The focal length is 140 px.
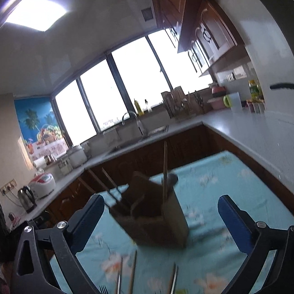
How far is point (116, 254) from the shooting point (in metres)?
0.283

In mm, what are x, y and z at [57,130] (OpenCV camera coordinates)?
(-1684, -329, 2214)

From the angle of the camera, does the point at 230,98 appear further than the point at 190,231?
Yes

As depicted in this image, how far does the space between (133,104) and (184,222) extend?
1941 millimetres

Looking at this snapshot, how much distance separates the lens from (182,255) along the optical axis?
8.92 inches

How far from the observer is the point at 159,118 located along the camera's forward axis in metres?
1.830

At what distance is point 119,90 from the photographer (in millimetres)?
2015

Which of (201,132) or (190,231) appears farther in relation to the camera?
(201,132)

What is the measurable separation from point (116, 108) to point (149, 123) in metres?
0.632

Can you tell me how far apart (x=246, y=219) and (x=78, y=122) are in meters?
2.621

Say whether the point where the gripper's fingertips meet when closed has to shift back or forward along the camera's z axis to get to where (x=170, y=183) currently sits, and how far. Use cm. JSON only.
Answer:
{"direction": "forward", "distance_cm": 13.8}

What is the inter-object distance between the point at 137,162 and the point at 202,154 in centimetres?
65.7

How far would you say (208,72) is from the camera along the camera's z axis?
1.442 metres

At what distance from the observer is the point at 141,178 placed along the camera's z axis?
0.298m

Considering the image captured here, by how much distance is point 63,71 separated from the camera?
179.3cm

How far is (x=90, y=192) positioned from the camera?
58.87 inches

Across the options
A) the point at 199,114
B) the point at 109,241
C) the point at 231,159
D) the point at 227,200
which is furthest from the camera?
the point at 199,114

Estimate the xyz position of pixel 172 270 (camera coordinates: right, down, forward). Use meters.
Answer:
(0.045, 0.251, 0.197)

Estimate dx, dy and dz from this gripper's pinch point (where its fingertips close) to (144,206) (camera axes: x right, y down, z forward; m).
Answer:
(-0.021, 0.086, 0.155)

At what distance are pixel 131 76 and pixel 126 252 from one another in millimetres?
2149

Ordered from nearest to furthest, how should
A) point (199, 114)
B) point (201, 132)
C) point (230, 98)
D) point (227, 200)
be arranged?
point (227, 200) < point (230, 98) < point (201, 132) < point (199, 114)

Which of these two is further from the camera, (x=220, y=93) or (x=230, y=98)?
(x=220, y=93)

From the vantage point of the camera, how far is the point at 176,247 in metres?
0.251

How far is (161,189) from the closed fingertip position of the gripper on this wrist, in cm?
15.5

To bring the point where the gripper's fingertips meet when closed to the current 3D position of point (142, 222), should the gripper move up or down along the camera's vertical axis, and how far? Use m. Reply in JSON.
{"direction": "down", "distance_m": 0.110}

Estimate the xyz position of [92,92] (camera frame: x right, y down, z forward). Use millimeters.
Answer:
(-947, -935, 2123)

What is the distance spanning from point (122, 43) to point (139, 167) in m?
2.008
